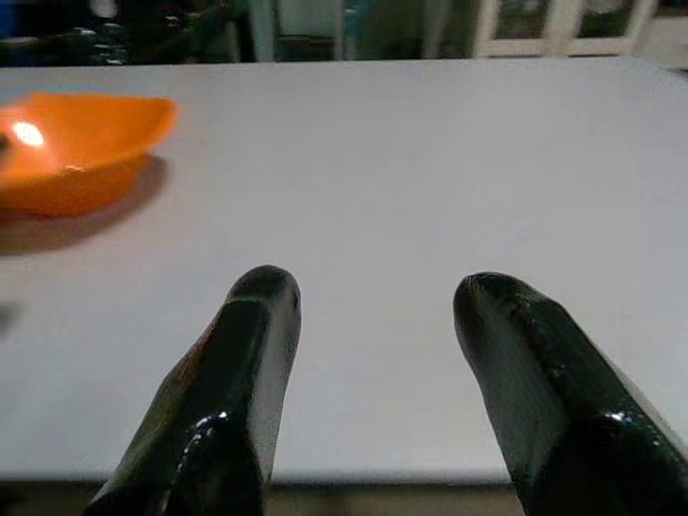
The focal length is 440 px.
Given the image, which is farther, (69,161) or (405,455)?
(69,161)

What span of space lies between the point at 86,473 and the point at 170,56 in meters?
0.93

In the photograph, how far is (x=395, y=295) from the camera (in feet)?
0.81

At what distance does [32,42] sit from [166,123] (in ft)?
2.68

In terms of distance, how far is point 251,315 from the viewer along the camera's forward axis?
74mm

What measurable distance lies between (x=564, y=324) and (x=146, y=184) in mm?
368

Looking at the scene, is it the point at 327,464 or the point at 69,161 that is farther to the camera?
the point at 69,161

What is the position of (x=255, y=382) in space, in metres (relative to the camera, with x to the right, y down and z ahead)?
(-0.013, 0.018, 0.063)

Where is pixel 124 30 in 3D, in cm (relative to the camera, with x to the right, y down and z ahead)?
(-46.8, -47.6, 91.9)

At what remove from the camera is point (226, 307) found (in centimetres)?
7.7

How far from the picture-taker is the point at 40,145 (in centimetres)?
37.9

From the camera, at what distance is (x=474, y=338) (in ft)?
0.31

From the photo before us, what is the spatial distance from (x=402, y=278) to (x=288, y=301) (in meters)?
0.17

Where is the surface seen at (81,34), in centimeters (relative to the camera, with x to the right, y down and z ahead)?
(-55.7, -46.5, 91.5)

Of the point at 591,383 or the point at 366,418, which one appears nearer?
the point at 591,383

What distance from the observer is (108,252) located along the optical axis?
0.969ft

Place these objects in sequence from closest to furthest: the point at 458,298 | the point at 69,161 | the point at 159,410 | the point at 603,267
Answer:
the point at 159,410 → the point at 458,298 → the point at 603,267 → the point at 69,161

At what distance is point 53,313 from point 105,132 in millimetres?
211

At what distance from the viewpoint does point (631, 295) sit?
0.24 meters

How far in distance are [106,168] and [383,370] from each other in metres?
0.23

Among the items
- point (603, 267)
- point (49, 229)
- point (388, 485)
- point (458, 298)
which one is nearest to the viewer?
point (458, 298)

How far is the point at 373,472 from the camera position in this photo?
16.8 centimetres

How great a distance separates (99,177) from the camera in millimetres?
298
